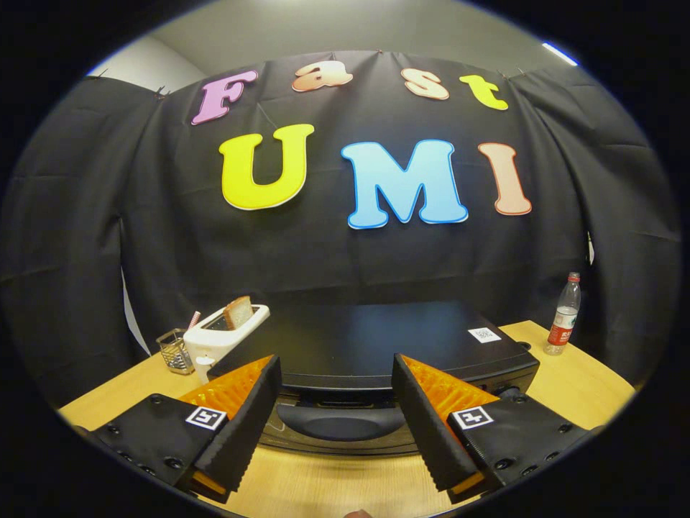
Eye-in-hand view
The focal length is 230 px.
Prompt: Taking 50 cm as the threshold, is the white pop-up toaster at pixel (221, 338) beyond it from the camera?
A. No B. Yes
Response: A

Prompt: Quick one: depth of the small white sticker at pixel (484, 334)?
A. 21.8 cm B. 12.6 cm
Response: A

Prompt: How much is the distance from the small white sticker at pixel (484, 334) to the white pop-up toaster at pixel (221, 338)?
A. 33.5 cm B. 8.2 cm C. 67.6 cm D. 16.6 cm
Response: A

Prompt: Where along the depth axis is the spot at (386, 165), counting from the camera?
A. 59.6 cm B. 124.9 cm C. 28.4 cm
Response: A

